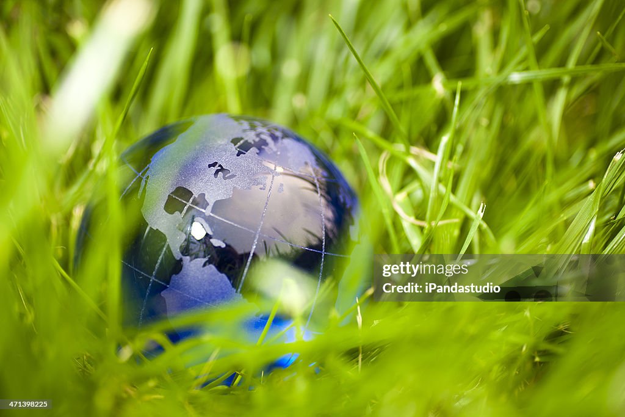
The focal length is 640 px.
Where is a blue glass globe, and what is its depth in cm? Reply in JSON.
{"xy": [232, 223], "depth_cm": 15.4}
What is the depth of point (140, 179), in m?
0.163
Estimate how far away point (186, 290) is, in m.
0.152
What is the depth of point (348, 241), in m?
0.167
